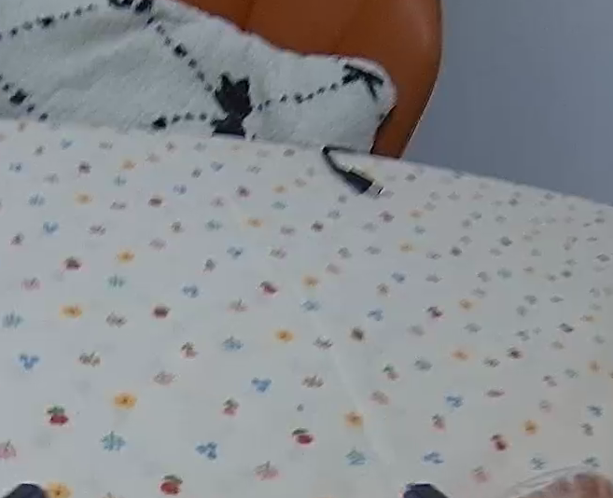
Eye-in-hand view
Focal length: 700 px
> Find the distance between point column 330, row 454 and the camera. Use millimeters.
Point column 330, row 454 sits about 248 millimeters away.
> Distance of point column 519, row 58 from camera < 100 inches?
Yep.
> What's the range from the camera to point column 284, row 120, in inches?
About 30.0 inches.
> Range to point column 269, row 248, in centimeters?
I'd estimate 34.9 centimeters.
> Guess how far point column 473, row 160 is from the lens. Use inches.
Roughly 63.5 inches.
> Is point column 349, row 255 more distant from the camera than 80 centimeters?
Nope.
